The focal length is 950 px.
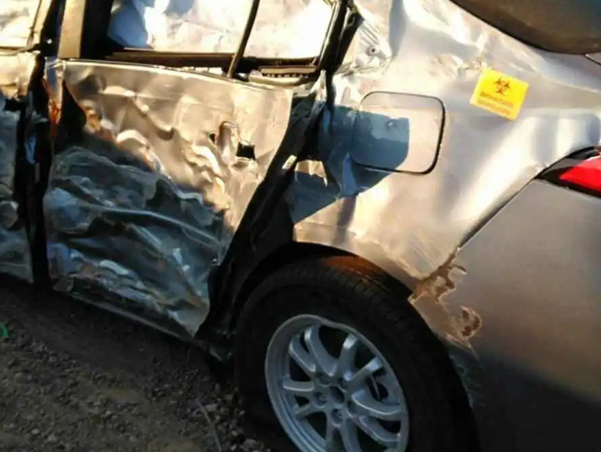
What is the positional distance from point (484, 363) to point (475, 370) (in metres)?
0.04

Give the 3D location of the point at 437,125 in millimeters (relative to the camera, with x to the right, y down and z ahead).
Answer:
(336, -246, 2320)

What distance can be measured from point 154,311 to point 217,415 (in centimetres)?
41

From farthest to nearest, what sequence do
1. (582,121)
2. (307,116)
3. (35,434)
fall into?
(35,434) > (307,116) > (582,121)

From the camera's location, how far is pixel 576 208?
2132 mm

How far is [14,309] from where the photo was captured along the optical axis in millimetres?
3815

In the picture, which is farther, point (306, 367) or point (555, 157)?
point (306, 367)

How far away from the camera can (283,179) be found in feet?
8.49

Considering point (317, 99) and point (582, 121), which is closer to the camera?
point (582, 121)

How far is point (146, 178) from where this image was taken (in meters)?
2.97

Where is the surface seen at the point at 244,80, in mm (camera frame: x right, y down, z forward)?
(-161, -420, 2713)

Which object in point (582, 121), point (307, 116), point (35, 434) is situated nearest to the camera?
point (582, 121)

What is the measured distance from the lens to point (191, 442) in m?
3.03

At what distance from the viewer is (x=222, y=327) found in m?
2.95

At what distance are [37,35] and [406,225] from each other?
155 cm

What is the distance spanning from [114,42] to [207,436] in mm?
1307

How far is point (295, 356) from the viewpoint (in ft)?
9.11

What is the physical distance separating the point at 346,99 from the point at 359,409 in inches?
33.8

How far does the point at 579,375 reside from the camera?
2.21m

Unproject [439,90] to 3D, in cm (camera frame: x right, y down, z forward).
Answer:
(34, -34, 234)

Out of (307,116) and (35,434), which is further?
(35,434)

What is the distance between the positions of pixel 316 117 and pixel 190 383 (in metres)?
1.25

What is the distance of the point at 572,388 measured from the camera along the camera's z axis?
223cm
